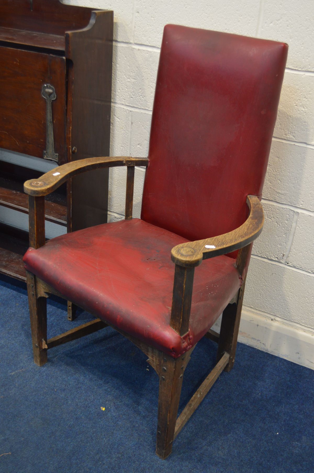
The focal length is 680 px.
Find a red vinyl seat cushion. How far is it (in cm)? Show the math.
Location: (133, 281)
Endpoints: (29, 249), (224, 307)
Size in pixels = √((224 - 29)² + (307 - 249)²) = 203 px
True size ≈ 64.0 cm
Distance = focal length × true size / size in pixels = 680 × 64.0 / 203 = 214.4 cm
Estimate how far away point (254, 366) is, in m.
2.605
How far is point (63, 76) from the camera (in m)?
2.315
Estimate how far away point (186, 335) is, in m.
1.962
